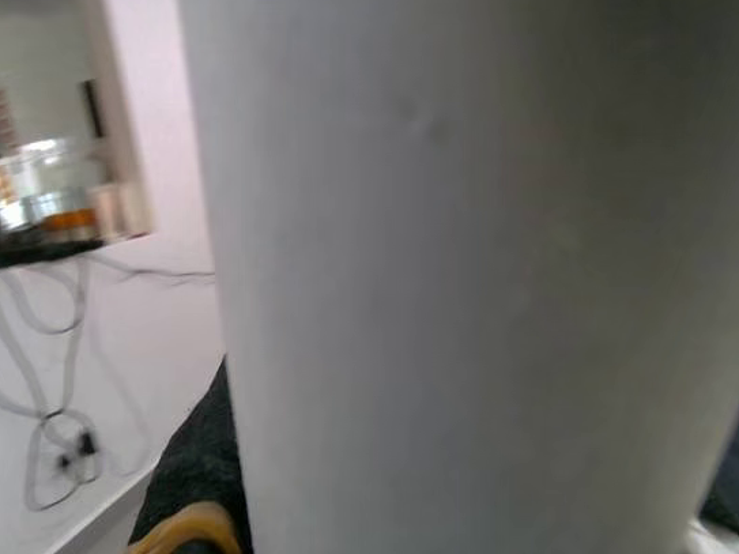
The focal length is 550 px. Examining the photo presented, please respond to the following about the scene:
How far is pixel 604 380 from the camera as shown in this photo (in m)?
0.057

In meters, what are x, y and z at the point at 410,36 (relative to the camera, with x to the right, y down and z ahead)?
(0.004, -0.021, 0.047)

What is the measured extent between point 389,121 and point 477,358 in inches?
0.99

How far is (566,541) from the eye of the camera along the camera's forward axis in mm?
65

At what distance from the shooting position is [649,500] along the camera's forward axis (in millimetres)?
65

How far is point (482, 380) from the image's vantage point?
0.188ft

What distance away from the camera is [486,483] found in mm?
61

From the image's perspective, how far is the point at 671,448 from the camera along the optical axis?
6.3cm

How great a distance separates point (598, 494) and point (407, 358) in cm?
2.8

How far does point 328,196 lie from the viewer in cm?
5.1

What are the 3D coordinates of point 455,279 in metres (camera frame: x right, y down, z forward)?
(0.008, 0.000, 0.054)

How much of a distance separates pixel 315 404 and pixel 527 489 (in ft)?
0.083

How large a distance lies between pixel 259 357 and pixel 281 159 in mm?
24

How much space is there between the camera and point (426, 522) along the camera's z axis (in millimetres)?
64

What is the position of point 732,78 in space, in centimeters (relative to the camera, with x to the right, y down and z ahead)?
(3.2, -1.8, 5.0)

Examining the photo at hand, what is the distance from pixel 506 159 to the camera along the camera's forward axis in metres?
0.051

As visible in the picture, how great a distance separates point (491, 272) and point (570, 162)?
12 millimetres
